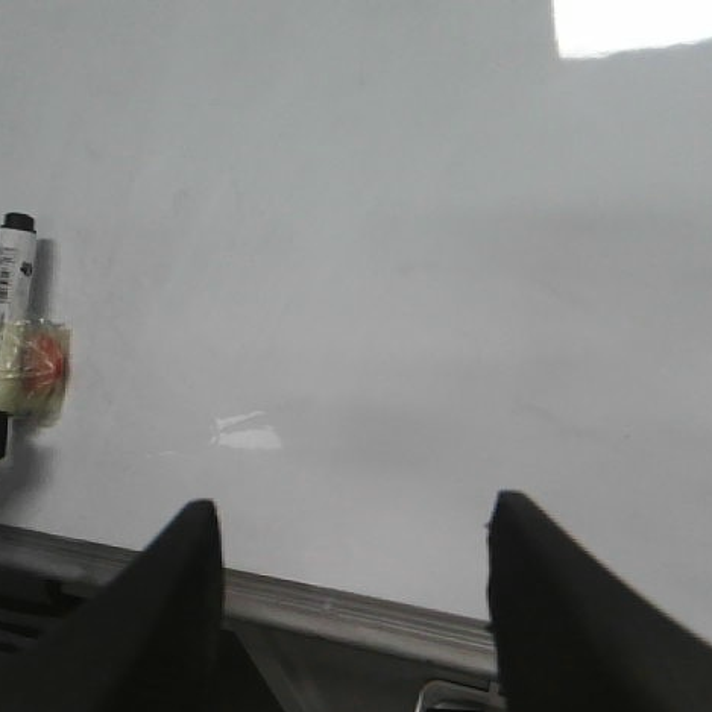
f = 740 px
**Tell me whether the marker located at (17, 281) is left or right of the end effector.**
left

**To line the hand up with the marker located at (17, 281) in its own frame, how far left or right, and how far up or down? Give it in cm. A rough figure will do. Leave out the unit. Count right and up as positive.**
-16, -3

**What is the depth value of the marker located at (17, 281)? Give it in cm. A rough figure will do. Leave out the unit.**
37

